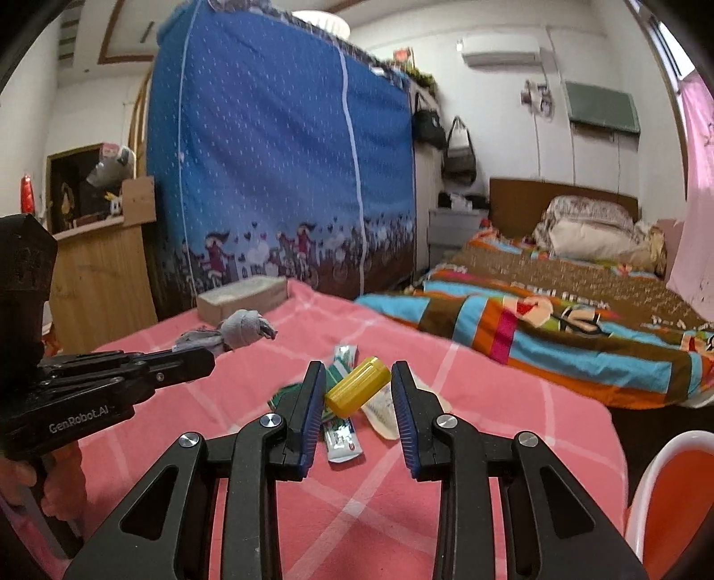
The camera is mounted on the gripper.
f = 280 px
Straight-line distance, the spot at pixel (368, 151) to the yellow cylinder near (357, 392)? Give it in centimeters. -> roughly 136.5 centimeters
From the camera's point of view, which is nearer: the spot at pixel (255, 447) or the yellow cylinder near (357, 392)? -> the spot at pixel (255, 447)
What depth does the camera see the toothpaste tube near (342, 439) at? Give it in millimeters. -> roughly 162 millimeters
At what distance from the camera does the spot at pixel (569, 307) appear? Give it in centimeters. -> roughly 61.8 centimeters
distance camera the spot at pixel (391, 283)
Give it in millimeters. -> roughly 1628 millimeters
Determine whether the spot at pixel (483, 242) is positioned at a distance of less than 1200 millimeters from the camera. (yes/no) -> no
